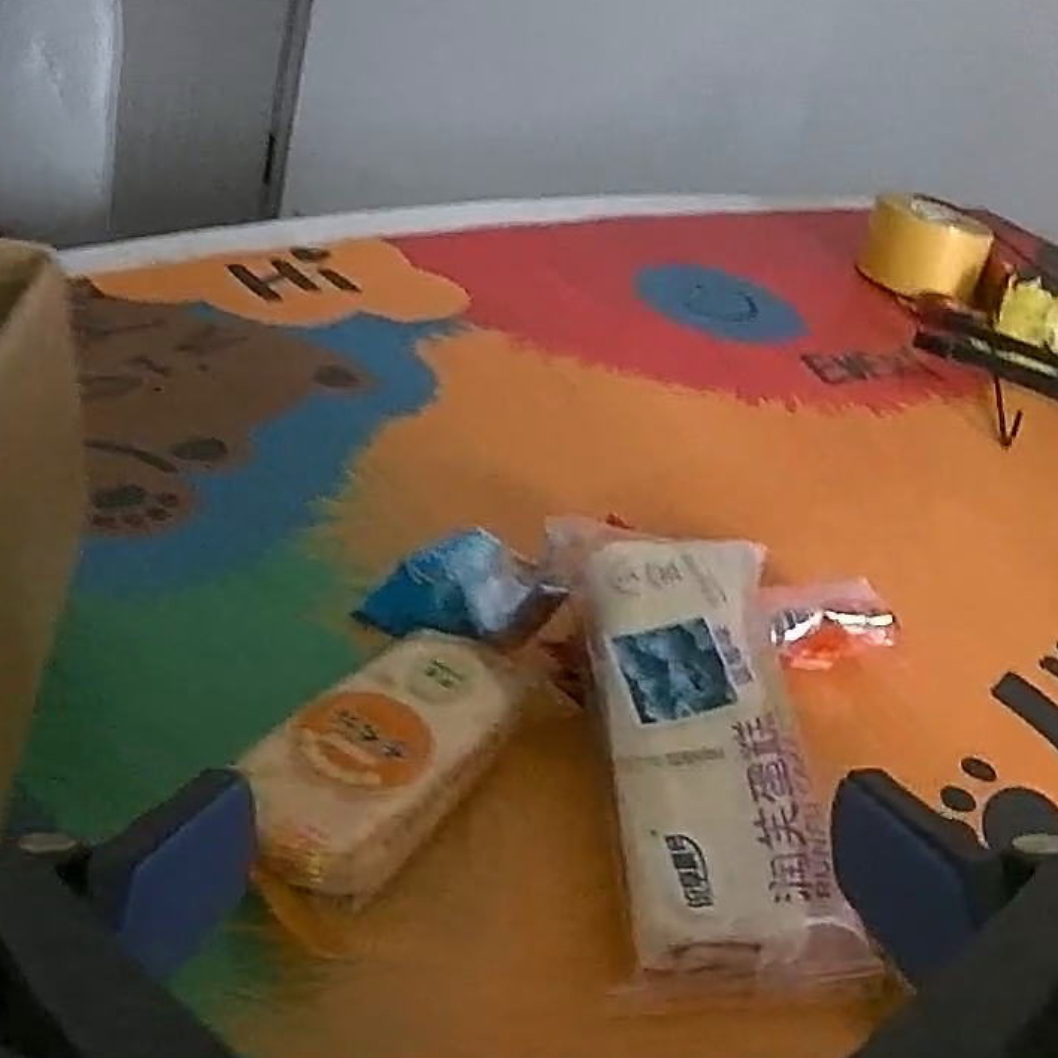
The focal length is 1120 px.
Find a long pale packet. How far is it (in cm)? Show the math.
Location: (709, 749)
Edge pixels: (611, 773), (800, 743)
Span in pixels = √((800 − 611)² + (773 − 743)²) = 191 px
True span ≈ 4.5 cm
Distance = focal length × true span ÷ span in pixels = 1120 × 4.5 ÷ 191 = 26.4 cm
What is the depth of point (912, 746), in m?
0.32
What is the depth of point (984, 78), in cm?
98.8
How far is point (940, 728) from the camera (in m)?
0.33
